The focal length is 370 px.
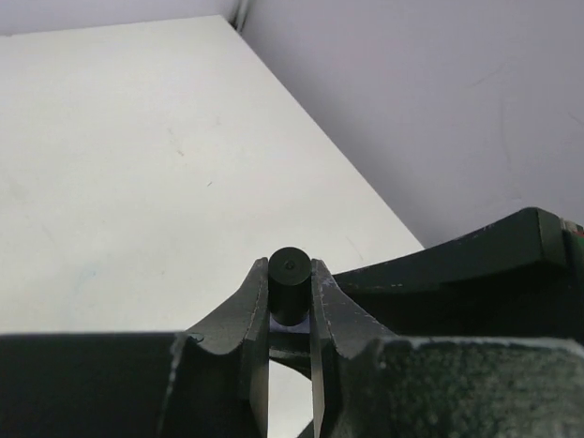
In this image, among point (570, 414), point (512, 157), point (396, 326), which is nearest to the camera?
point (570, 414)

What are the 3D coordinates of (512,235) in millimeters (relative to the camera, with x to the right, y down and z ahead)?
(74, 6, 122)

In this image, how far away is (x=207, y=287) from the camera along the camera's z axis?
18.95 inches

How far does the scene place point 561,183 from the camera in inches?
21.02

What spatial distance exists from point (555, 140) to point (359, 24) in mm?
368

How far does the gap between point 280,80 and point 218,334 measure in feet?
2.658

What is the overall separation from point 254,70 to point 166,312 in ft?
1.671

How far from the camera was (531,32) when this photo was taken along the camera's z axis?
0.491 metres

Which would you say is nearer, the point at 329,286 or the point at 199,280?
the point at 329,286

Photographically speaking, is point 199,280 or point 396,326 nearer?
point 396,326

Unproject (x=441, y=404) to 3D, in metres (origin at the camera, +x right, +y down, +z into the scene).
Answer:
(0.012, 0.016, 0.030)

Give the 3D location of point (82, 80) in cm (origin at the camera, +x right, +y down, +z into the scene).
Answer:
(-31.8, -21.1, 56.1)

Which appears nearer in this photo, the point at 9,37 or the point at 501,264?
the point at 501,264

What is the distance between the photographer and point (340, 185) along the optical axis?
676mm

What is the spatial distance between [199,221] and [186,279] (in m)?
0.088

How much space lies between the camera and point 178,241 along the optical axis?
0.497 meters

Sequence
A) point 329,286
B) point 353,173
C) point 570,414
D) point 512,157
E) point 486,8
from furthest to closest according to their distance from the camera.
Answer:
1. point 353,173
2. point 512,157
3. point 486,8
4. point 329,286
5. point 570,414

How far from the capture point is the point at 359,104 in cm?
70.9

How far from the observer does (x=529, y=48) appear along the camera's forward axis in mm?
498

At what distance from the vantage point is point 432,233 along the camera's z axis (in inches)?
28.07

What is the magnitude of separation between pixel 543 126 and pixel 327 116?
15.28 inches

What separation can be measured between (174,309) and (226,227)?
0.461ft

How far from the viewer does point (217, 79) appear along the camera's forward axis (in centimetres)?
68.3
